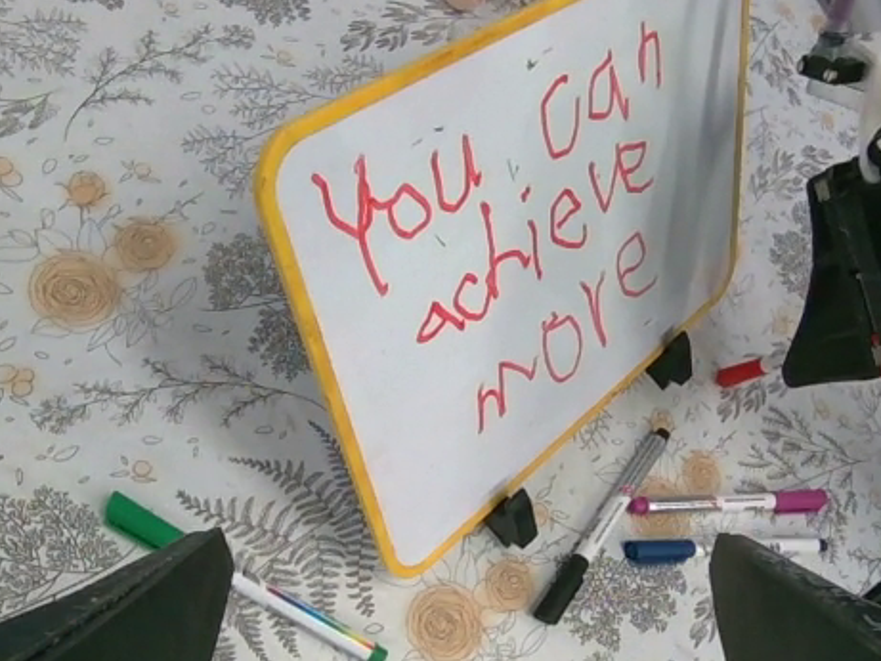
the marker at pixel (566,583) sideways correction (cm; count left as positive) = -4.8
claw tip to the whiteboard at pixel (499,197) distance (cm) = 21.7
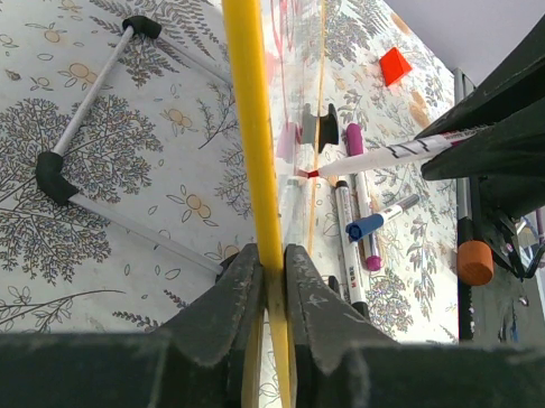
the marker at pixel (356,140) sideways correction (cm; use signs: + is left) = -6.6
